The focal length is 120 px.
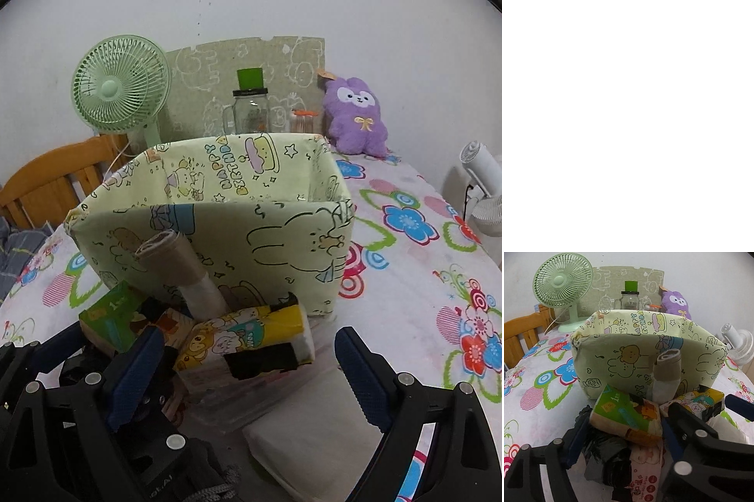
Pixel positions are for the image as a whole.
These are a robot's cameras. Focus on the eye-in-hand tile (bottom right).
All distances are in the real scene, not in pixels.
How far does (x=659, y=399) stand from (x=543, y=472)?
171mm

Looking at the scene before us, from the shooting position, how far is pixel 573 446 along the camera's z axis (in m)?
0.065

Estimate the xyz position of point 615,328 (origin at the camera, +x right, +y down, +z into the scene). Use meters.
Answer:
(-0.028, -0.101, 0.239)

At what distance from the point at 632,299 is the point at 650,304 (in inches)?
7.38

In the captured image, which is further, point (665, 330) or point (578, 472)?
point (665, 330)

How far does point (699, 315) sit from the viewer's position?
1.916 ft

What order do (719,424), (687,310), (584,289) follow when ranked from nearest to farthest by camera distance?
(719,424), (584,289), (687,310)

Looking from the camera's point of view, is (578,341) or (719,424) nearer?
(578,341)

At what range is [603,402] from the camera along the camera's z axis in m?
0.111

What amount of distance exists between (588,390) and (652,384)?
0.082 metres

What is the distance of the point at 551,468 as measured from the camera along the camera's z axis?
41 mm

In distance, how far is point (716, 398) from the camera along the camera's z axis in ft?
0.351

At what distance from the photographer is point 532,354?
28.2 cm

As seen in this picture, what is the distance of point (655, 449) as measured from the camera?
11.2cm

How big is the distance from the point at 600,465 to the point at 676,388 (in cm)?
10.7

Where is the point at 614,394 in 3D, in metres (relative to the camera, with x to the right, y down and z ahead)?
(-0.015, 0.018, 0.126)

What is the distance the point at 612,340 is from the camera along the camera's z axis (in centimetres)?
10.6
